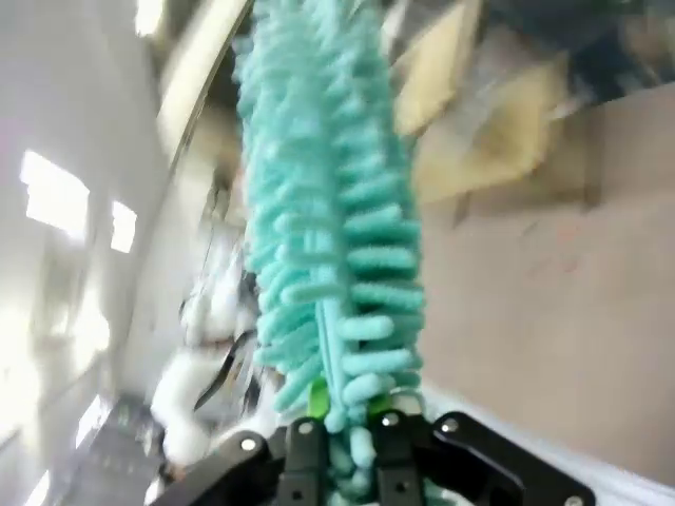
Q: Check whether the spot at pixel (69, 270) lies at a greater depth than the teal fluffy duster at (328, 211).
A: Yes
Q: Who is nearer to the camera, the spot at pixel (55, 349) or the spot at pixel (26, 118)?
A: The spot at pixel (26, 118)
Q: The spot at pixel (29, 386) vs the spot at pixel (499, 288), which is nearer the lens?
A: The spot at pixel (499, 288)
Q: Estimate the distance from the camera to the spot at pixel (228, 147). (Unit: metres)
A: 5.64 m
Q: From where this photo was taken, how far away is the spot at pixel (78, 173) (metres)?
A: 2.36 m
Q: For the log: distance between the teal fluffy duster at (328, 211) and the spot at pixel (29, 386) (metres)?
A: 3.25 m
